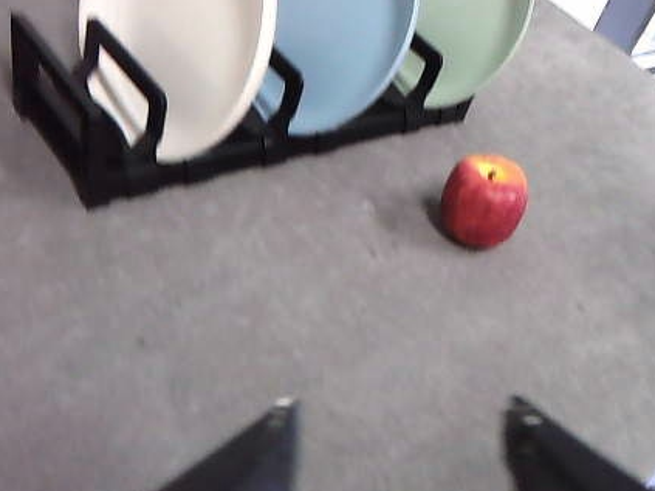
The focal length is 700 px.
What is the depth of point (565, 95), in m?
0.878
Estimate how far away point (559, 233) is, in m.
0.667
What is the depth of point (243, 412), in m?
0.420
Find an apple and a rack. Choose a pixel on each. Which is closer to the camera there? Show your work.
Apple: pixel (486, 192), depth: about 56.6 cm
Rack: pixel (107, 166), depth: about 49.2 cm
Comparison: 49.2 < 56.6
Closer: rack
